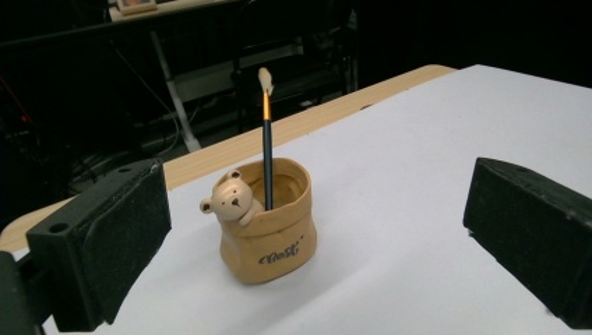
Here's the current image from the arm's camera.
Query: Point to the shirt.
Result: This photo doesn't show any shirt.
Query: Locate the cup and estimate the distance from the camera (centimetres).
Result: x=270, y=231, 22 cm
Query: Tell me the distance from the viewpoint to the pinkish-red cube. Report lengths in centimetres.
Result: No pinkish-red cube in view, so I can't say.
